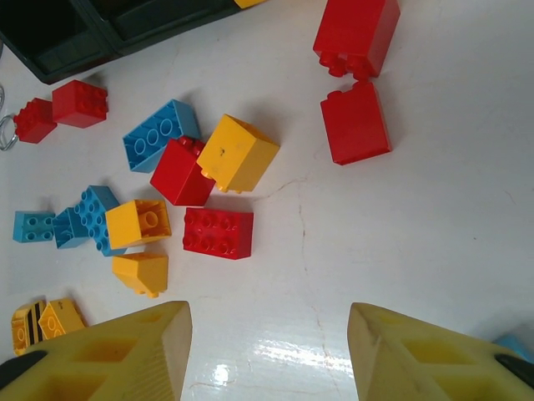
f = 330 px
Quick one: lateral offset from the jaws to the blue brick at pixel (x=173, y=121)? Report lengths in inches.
Looks like 2.9 in left.
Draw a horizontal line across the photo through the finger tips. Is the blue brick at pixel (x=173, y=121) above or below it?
In the photo, the blue brick at pixel (x=173, y=121) is above the finger tips.
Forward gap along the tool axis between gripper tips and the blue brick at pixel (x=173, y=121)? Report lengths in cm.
Estimated 18.0 cm.
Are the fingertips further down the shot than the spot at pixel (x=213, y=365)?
No.
